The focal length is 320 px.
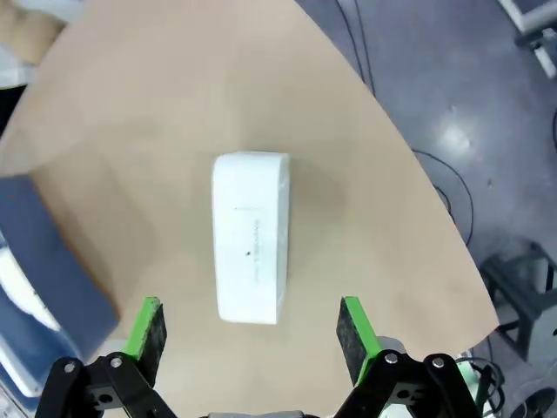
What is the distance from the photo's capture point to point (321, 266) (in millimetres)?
291

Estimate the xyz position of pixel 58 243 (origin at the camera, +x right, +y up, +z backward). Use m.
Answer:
(-0.295, -0.038, -0.350)

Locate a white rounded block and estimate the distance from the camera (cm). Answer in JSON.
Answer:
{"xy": [251, 248], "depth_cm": 21.8}

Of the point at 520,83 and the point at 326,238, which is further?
the point at 520,83

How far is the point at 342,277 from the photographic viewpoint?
11.39 inches

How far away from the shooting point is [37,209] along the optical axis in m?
0.346

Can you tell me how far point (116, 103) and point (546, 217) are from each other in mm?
1429

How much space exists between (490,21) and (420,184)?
1.139 meters

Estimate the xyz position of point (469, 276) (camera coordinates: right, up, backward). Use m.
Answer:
(0.183, -0.059, -0.261)

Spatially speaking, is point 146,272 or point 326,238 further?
point 146,272

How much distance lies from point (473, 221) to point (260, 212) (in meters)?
1.115

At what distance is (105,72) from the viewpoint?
292 mm

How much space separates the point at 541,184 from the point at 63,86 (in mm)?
1452

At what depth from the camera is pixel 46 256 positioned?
32.2 cm

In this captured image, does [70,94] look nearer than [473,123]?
Yes

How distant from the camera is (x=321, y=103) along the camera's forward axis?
10.02 inches

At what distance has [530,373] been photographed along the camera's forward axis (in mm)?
1094

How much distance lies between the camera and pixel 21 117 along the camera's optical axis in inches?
13.53
